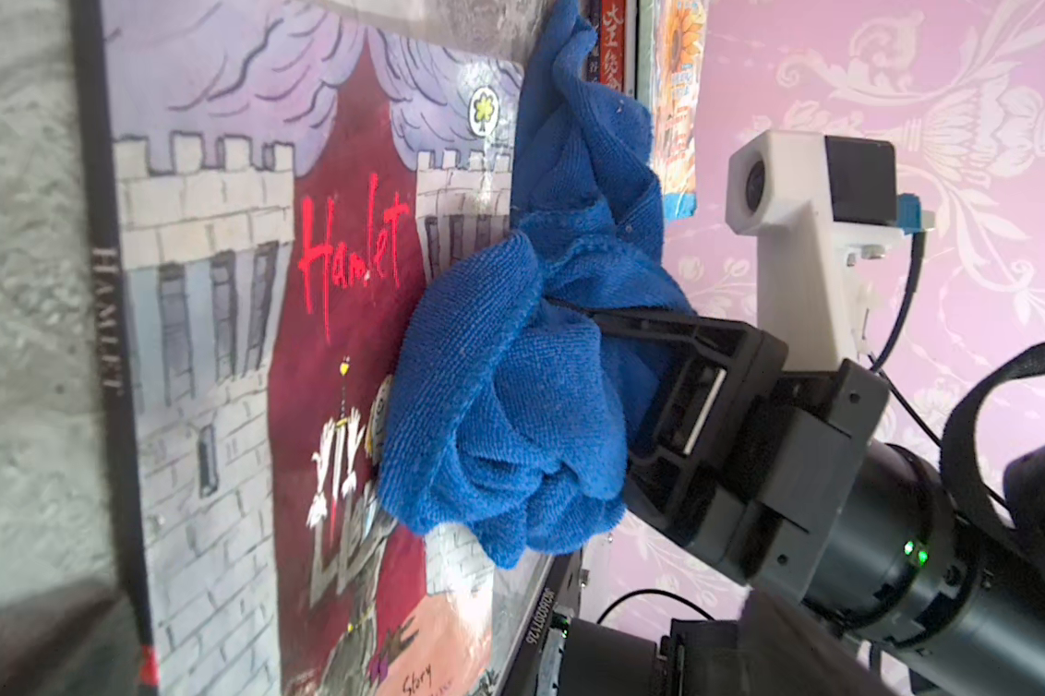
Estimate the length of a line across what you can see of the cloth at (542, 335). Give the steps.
Real size: about 15.9 cm
Edge pixels: (478, 538), (619, 93)
Size in the image = sqrt((619 - 478)^2 + (538 - 93)^2) = 467 px
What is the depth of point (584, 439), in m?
0.171
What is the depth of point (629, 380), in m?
0.210
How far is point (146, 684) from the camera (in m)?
0.101
